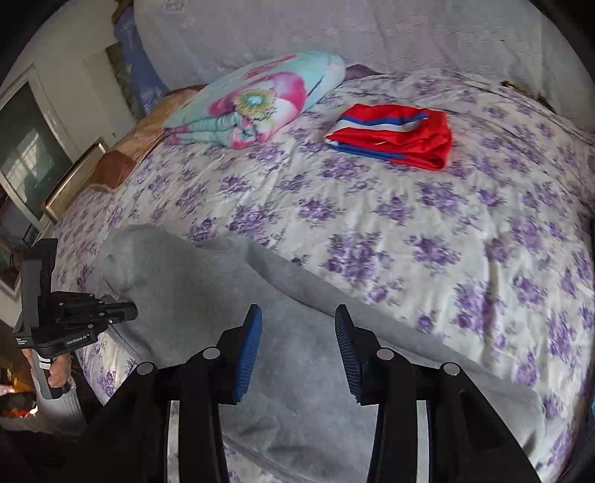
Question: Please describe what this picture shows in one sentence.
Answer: A wrist or hand-held camera looks past black gripper jaws at a bed with a purple-flowered sheet, on which lie a grey garment, a folded red item and a folded floral textile, while a hand holds another black gripper device at the left.

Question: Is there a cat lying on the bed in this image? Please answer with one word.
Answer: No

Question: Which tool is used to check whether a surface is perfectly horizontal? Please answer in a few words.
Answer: A spirit level

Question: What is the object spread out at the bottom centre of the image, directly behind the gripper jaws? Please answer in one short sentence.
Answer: It is a grey piece of fabric that appears to be a garment.

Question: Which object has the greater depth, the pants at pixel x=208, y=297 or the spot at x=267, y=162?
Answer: The spot at x=267, y=162

